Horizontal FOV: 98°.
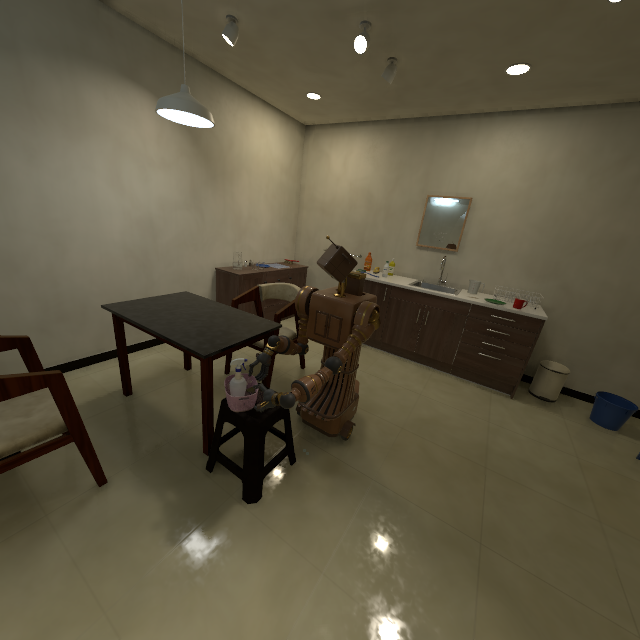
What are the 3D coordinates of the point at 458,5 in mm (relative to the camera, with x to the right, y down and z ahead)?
(806, -1830, 1609)

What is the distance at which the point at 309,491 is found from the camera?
1614 mm

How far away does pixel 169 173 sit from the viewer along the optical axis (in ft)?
8.68

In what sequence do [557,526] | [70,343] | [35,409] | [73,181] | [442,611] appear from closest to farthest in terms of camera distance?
1. [442,611]
2. [35,409]
3. [557,526]
4. [73,181]
5. [70,343]

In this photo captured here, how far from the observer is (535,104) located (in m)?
2.61

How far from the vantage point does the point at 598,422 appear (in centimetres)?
258.8

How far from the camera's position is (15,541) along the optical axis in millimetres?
1222

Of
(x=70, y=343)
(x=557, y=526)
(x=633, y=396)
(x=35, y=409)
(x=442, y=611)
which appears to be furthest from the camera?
(x=633, y=396)

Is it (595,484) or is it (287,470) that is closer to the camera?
(287,470)

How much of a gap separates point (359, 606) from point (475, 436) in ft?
5.13

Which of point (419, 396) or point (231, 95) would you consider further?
point (231, 95)

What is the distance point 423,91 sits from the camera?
103.61 inches

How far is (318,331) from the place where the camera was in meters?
1.77

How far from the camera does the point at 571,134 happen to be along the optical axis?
102.31 inches

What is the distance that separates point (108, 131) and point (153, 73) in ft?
2.16

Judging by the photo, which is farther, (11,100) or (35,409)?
(11,100)

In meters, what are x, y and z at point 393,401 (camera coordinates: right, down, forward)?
(0.681, 0.755, 2.561)

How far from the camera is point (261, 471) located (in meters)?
1.51

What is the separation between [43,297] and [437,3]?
10.899ft

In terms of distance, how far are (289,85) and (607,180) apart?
10.444 feet

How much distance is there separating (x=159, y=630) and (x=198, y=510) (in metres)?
0.45

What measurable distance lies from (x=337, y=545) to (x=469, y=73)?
3437 mm

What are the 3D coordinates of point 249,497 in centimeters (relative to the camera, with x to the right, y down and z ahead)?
(-38.2, 96.2, 149.8)
